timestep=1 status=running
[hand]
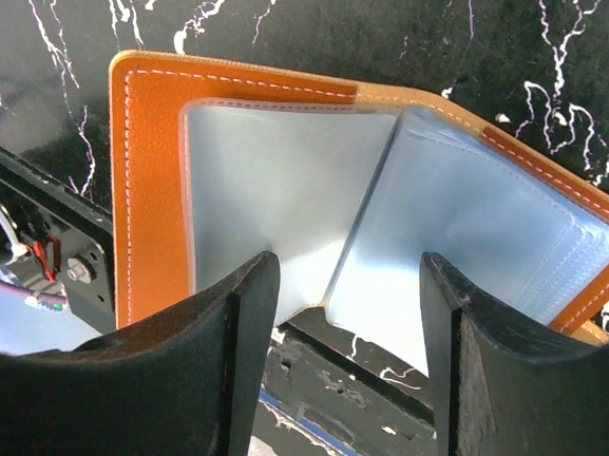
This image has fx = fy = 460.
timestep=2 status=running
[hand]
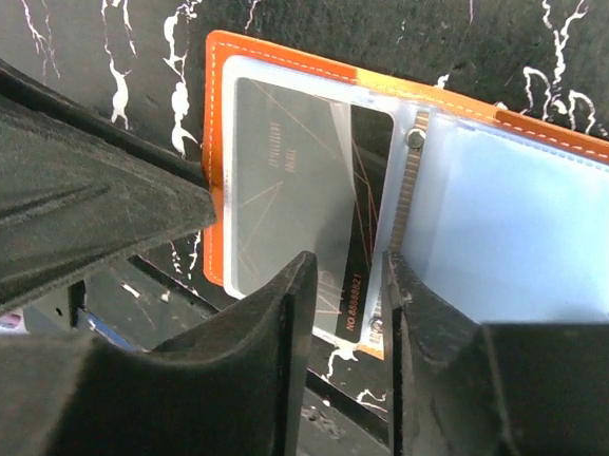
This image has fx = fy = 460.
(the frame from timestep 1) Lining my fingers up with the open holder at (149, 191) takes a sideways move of 51mm to the left.
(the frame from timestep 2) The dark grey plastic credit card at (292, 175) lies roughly 33mm from the fingertips.
